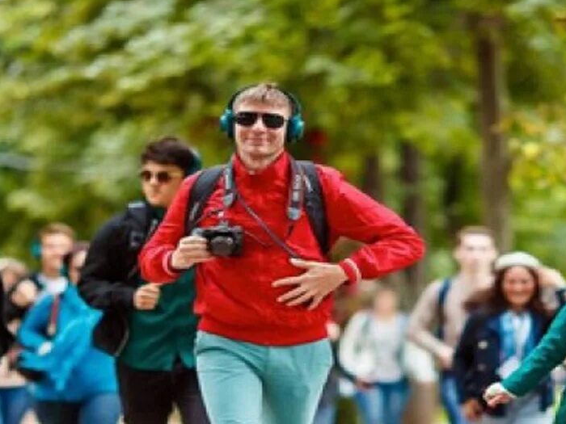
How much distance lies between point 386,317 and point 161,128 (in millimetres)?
6517

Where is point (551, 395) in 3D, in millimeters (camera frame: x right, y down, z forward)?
(1584, 1082, 15646)

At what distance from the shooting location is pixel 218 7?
2618 centimetres

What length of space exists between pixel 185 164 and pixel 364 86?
14418 millimetres

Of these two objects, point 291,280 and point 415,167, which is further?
point 415,167

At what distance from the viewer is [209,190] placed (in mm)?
10033

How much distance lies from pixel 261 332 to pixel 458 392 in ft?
22.5

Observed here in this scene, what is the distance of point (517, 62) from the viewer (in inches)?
1219

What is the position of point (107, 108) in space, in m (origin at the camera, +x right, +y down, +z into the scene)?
(-1.92, -1.13, 29.38)

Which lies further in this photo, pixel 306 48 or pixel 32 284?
pixel 306 48

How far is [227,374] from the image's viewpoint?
385 inches

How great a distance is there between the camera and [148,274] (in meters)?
10.0

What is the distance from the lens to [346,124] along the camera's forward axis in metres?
28.8

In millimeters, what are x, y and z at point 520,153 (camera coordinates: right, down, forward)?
(2262, -556, 25363)

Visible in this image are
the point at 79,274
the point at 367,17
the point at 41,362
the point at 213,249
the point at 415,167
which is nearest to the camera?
the point at 213,249

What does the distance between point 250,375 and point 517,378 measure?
3.52 feet

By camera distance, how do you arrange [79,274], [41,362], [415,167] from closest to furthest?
[79,274] → [41,362] → [415,167]

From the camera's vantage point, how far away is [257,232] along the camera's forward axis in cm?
981

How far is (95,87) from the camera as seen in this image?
2893cm

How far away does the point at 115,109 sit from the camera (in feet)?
97.8

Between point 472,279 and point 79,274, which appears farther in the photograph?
point 472,279

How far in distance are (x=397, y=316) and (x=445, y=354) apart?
6.48 m

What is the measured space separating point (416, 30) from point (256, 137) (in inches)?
605
